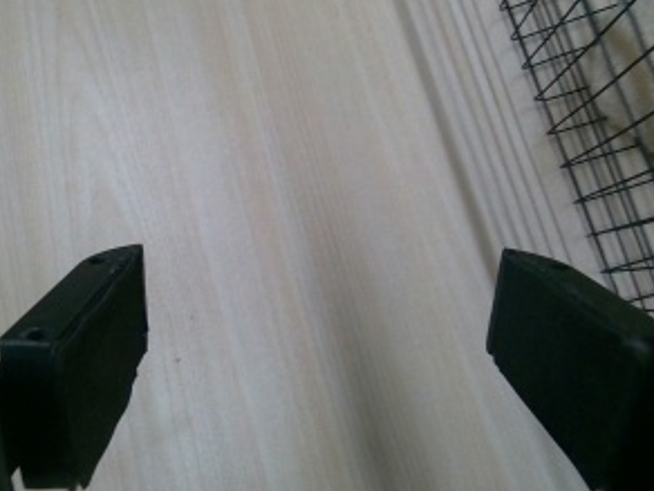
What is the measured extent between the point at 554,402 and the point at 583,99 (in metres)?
0.146

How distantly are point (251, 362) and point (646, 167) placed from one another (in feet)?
0.525

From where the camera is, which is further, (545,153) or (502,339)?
(545,153)

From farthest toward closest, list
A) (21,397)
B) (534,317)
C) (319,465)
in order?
(319,465)
(534,317)
(21,397)

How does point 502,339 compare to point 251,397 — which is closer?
point 502,339

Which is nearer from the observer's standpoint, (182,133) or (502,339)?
(502,339)

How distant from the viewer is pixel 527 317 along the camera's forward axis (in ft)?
0.300

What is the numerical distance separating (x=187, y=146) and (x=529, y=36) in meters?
0.140

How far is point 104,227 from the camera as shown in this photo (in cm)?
18.9

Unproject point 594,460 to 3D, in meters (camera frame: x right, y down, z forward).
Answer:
(0.038, 0.031, 0.075)

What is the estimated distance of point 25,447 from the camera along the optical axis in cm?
6.3

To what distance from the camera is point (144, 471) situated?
0.179 meters

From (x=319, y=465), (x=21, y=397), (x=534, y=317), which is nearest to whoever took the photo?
(x=21, y=397)

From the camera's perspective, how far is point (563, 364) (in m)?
0.082

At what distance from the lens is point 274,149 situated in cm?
19.2

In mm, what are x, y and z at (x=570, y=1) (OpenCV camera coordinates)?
(93, -94, 197)

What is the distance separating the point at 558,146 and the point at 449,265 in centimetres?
6.0

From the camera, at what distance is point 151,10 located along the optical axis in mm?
200

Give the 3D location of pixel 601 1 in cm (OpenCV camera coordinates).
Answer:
(10.4, -9.3, 19.6)

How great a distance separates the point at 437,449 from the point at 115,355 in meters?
0.135

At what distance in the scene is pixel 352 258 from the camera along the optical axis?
187 mm

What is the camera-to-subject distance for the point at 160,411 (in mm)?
181
